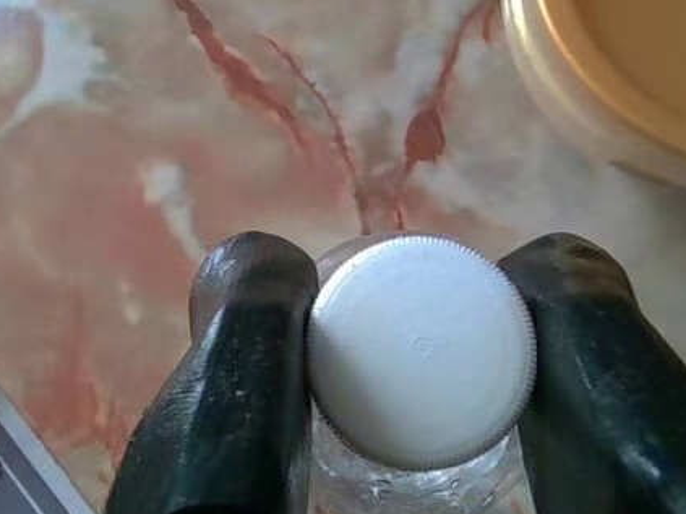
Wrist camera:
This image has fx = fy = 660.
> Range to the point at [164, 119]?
23.6 cm
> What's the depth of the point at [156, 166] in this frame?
23.1 cm
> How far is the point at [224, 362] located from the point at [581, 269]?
4.6 cm
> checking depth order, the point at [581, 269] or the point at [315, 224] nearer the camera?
The point at [581, 269]
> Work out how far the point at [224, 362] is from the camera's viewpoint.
6.7 cm
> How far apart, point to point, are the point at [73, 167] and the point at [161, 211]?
3.8 cm
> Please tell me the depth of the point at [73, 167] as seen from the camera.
23.5 cm
